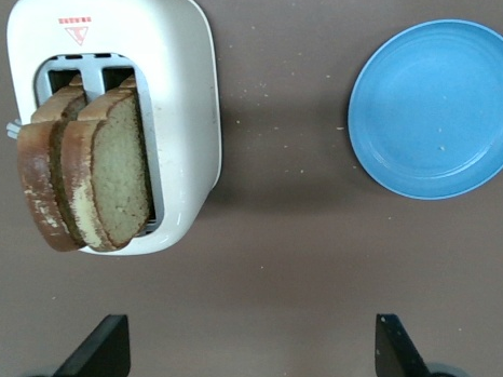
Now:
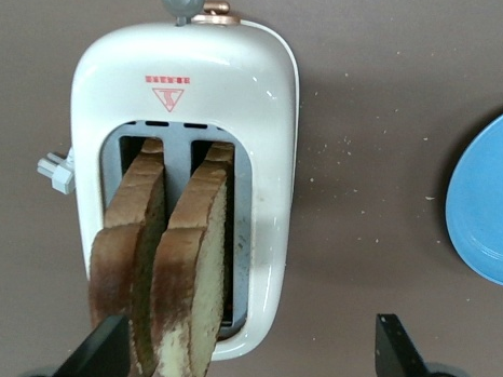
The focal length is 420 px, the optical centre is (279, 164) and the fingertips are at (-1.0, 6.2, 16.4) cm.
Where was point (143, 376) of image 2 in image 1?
[71, 238]
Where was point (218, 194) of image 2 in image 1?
[122, 104]
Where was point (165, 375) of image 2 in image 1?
[83, 228]
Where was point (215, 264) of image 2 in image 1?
[129, 162]
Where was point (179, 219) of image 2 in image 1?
[85, 115]
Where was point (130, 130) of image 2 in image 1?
[54, 64]
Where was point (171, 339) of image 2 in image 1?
[79, 194]
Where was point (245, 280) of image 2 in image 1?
[159, 180]
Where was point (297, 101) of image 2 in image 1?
[208, 47]
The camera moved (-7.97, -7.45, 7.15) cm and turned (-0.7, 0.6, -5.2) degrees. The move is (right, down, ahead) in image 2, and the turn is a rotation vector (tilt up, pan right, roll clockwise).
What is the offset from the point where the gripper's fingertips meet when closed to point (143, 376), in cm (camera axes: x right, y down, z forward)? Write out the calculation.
Same point in image 1: (71, 238)
Lens distortion: small
With the camera's turn undone = (71, 238) rotated by (0.7, -0.6, 5.2) degrees = (60, 214)
Shift in y = 214 - 376 = -162 px
Pixels from centre = 214 - 164 = 50 px
Depth = (focal length × move down - pixels from centre × move ahead) / shift = (420 × (-7.45) - 50 × 7.15) / (-162) = (-3129 - 357.5) / (-162) = -3486.5 / (-162) = 21.5 cm
Right of the camera ≈ -7.1 cm
Down from the camera ≈ 11.0 cm
From the fingertips = (right, down, depth) - fingertips = (-7.1, 11.0, 21.5) - (-1.0, 6.2, 16.4) = (-6.1, 4.8, 5.1) cm
If I closed now, would that point be between the fingertips? no
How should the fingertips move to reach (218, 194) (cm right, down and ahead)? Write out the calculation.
Same point in image 1: (122, 104)
Lens distortion: small
With the camera's turn undone = (122, 104) rotated by (0.7, -0.6, 5.2) degrees = (123, 84)
Shift in y = 84 - 194 = -110 px
Pixels from centre = 84 - 164 = -80 px
Depth = (focal length × move down - pixels from centre × move ahead) / shift = (420 × (-7.45) - (-80) × 7.15) / (-110) = (-3129 - (-572)) / (-110) = -2557 / (-110) = 23.2 cm
Right of the camera = (x - centre x) × depth / focal length = (218 - 279) × 23.2 / 420 = -3.4 cm
Down from the camera = (y - centre y) × depth / focal length = (194 - 164) × 23.2 / 420 = 1.7 cm
From the fingertips = (right, down, depth) - fingertips = (-3.4, 1.7, 23.2) - (-1.0, 6.2, 16.4) = (-2.4, -4.5, 6.8) cm
If I closed now, would that point be between the fingertips? no
